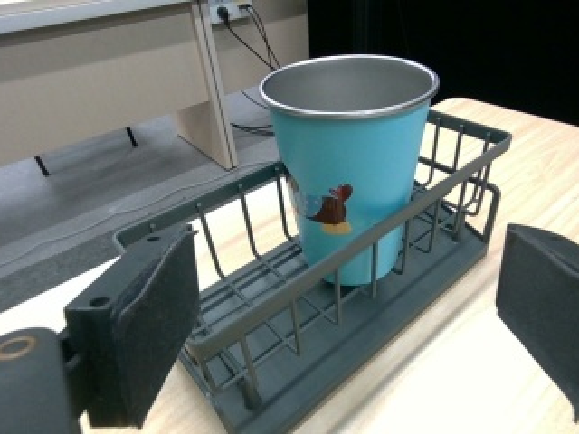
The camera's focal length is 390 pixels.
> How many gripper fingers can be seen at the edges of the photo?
Two fingers
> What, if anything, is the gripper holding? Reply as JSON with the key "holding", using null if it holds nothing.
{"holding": null}
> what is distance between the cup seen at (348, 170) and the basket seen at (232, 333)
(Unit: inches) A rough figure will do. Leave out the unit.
3
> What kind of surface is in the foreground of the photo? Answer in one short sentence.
It is a light wood-grain tabletop.
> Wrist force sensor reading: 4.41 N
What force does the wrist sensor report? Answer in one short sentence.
The wrist sensor reports a force of 4.41 N.
